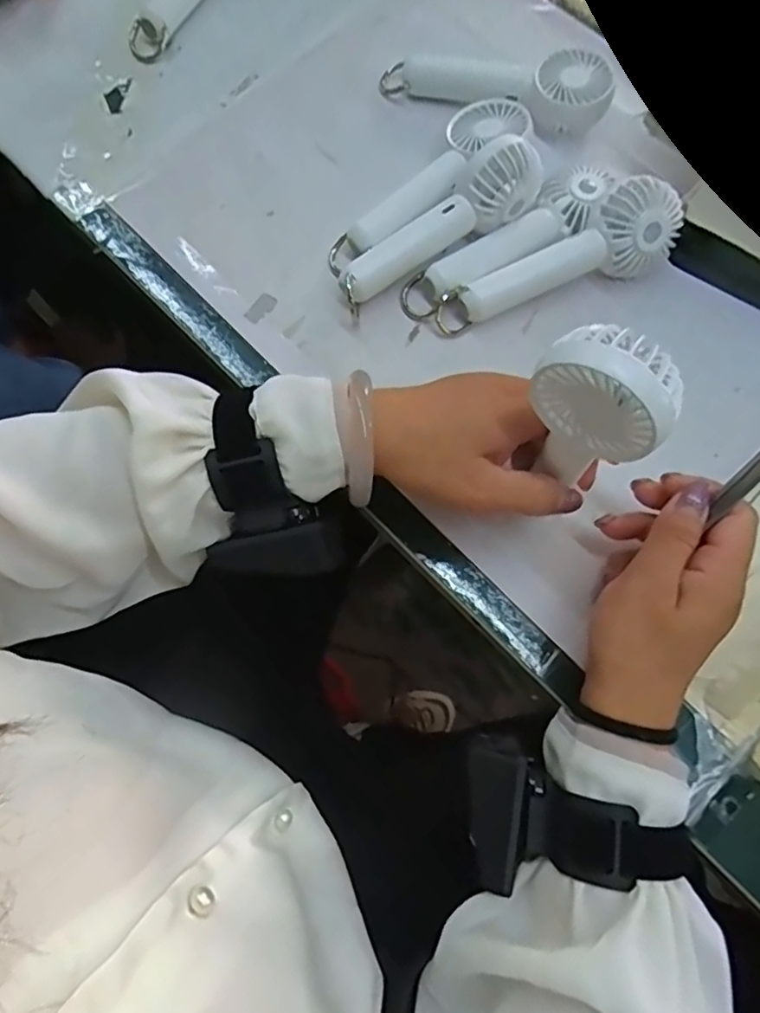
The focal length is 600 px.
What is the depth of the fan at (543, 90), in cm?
43.4
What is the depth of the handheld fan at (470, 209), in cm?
37.7
